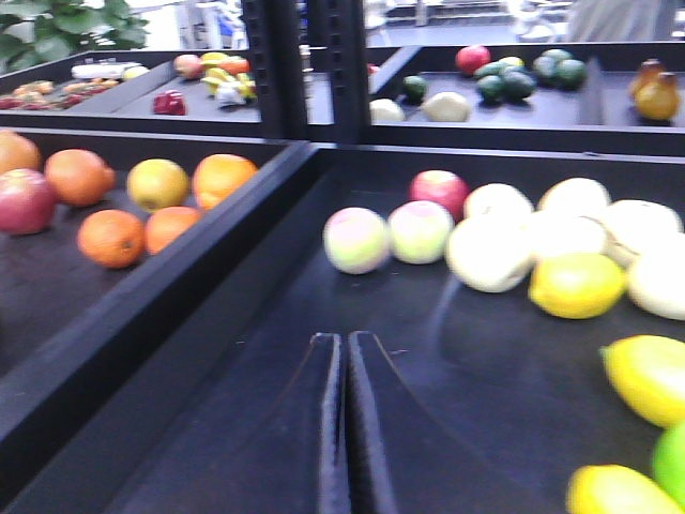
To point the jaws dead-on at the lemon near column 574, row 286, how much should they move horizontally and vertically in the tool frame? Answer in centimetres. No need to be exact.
23cm right, 15cm down
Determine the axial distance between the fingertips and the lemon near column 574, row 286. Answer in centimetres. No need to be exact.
35cm
